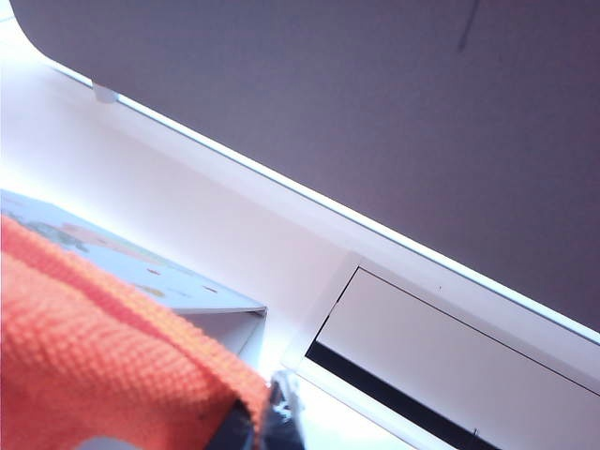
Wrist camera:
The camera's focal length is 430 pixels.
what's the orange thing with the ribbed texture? It looks like a piece of orange cloth, maybe a towel.
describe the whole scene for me The view is tilted, with a large dark grey surface filling the upper right and bright white surfaces below it. Blurry orange textured material covers the lower left, in front of a pale blue panel with faint coloured patches. At the lower right there's a white rectangular panel with a dark gap along its lower edge.
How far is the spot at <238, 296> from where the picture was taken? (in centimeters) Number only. 30.5
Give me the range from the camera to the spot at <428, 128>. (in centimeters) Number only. 28.7
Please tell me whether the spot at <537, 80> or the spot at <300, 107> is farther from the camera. spot at <300, 107>
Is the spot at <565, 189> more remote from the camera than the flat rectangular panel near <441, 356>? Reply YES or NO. NO
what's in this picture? A tilted, overexposed close-up with a textured orange fabric-like item at the lower left, white surfaces behind it and a big dark grey panel across the top.
